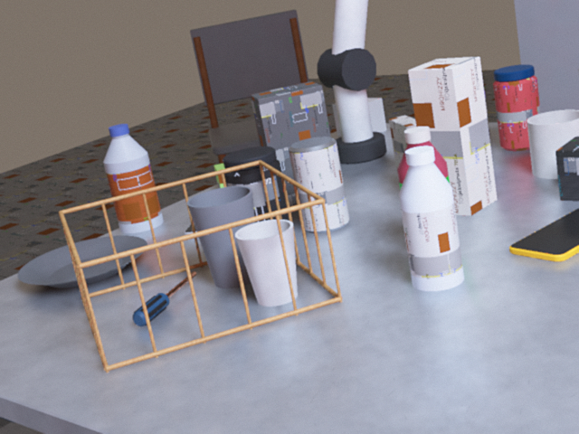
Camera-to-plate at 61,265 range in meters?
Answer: Looks like 1.34 metres.
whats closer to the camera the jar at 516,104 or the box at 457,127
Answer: Looks like the box.
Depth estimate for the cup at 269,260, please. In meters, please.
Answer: 1.03 metres or so.
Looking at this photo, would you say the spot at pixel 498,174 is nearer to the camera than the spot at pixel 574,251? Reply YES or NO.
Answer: NO.
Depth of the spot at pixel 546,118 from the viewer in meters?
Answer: Depth: 1.37 metres.
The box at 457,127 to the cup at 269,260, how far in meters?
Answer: They're about 0.33 metres apart.
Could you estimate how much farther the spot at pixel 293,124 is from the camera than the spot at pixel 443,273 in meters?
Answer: Roughly 0.39 metres.
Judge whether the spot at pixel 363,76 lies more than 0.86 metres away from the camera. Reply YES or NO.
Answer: YES.
